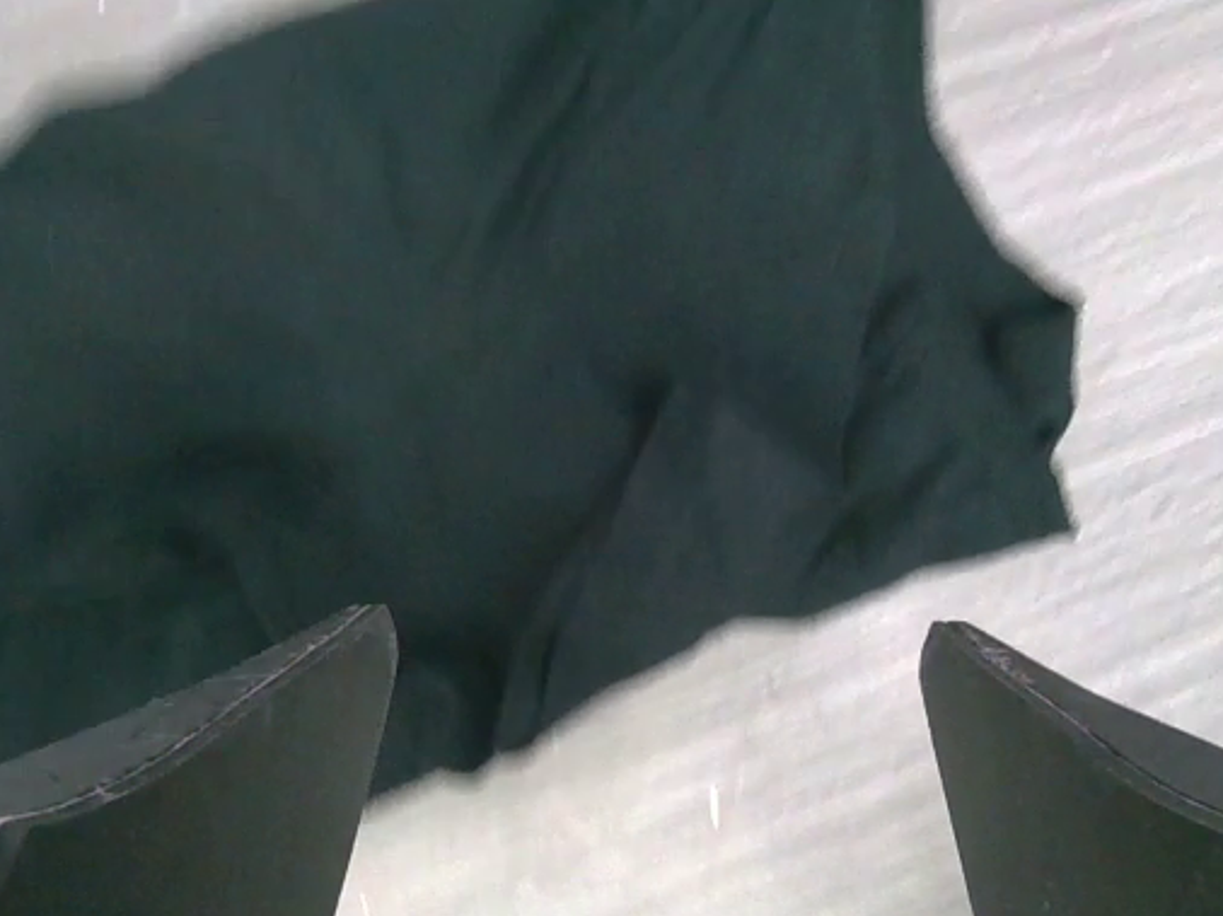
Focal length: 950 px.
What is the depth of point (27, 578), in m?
0.261
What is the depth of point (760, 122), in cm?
26.2
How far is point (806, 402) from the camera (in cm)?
27.7
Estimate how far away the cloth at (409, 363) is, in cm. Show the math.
Real size ≈ 20.6 cm
Edges: (277, 30), (552, 722)
Size in pixels = √((552 − 277)² + (722 − 30)²) = 745 px
Distance = focal length × real size / size in pixels = 950 × 20.6 / 745 = 26.3 cm
